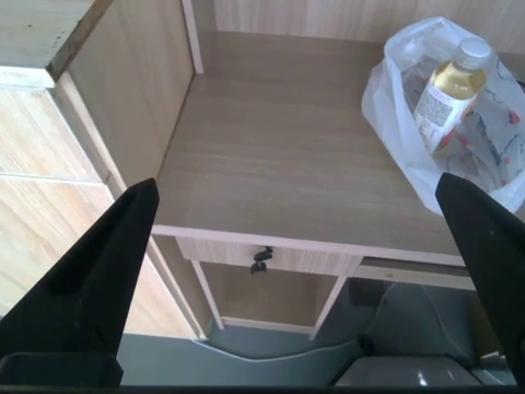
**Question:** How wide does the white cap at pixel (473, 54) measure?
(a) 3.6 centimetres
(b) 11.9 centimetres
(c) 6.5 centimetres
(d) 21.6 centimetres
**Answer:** a

